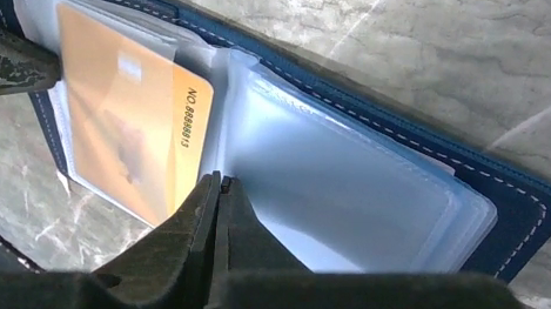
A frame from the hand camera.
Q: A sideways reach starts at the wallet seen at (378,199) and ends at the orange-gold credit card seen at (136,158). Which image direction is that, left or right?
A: left
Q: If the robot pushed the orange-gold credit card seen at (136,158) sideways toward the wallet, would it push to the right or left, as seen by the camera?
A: right
